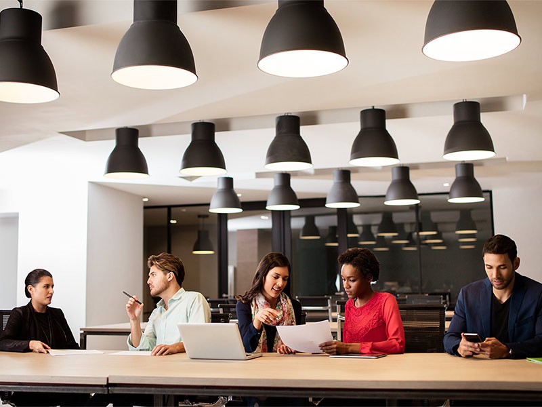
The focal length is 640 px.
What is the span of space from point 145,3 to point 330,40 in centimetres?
93

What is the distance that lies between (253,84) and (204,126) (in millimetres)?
972

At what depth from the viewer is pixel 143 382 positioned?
279 cm

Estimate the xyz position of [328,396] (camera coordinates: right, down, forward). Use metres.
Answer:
(0.24, 0.79, 2.63)

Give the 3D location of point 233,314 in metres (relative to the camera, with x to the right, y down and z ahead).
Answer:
(-0.36, 1.05, 6.08)

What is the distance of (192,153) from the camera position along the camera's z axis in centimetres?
542

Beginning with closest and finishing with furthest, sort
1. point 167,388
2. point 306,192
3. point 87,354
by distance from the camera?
point 167,388 → point 87,354 → point 306,192

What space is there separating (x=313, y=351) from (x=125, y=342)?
5606mm

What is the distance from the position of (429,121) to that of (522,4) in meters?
2.75

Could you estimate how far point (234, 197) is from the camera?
26.3 feet

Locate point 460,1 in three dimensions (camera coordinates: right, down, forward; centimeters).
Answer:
(74, -79, 251)

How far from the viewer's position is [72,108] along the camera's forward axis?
5375mm

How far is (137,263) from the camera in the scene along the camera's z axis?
10484 mm

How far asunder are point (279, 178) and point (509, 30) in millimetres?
5569

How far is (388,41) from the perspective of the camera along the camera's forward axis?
13.1 feet

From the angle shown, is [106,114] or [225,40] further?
[106,114]

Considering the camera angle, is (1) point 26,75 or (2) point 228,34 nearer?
(1) point 26,75

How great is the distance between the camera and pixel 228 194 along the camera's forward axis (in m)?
8.01

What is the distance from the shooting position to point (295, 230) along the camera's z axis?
11.5 metres

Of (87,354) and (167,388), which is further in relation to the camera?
(87,354)

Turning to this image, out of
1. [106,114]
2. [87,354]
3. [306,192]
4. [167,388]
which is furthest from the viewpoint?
[306,192]

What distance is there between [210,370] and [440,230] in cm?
867

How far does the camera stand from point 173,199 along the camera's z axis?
11305 millimetres
